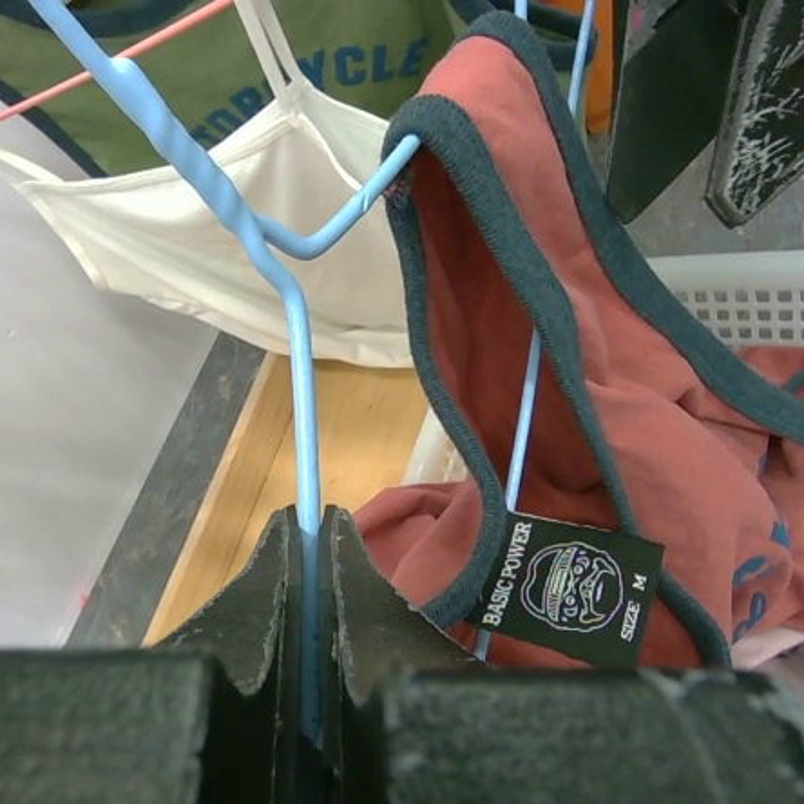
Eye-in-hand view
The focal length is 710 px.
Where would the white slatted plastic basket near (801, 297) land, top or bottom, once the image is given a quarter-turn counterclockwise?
top

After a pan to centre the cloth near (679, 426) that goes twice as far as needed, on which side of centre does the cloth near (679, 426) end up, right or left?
left

